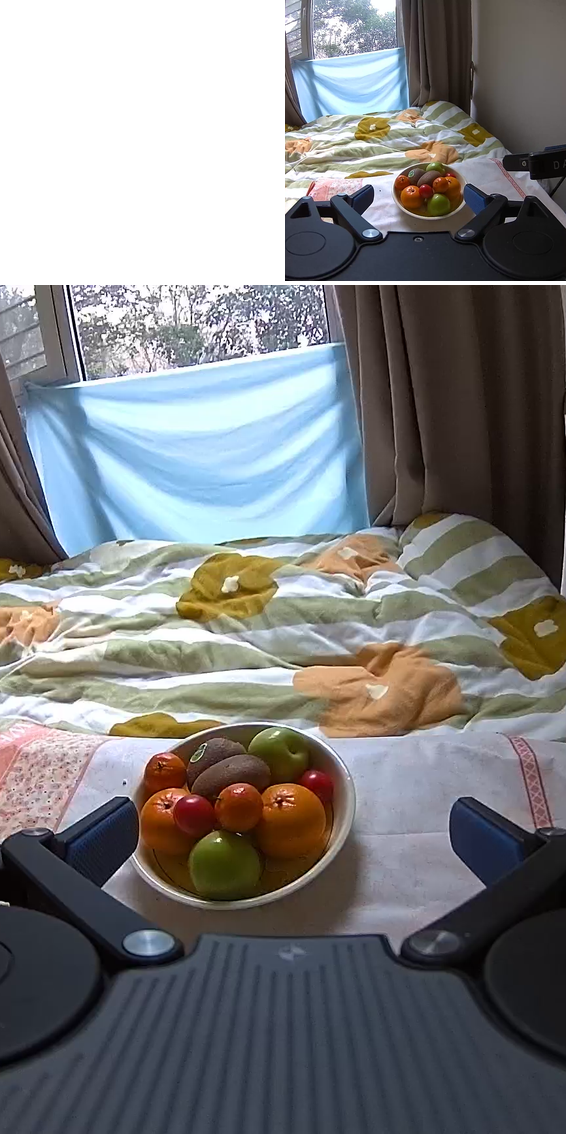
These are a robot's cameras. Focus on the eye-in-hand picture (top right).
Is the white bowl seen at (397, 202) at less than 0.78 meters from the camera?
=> Yes.
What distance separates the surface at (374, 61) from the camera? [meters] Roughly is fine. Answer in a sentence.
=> The surface at (374, 61) appears at a camera distance of 1.35 meters.
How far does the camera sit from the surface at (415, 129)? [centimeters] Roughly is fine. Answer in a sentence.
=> The estimated depth of the surface at (415, 129) from the camera is 101 centimeters.
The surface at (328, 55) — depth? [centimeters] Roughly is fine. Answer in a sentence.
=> The surface at (328, 55) is at a depth of 120 centimeters.
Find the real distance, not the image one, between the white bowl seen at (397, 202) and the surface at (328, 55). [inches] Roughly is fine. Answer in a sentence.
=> distance from the white bowl seen at (397, 202) to the surface at (328, 55) is roughly 61 inches
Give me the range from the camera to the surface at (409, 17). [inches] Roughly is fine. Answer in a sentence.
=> The surface at (409, 17) lies at roughly 41 inches from the camera.
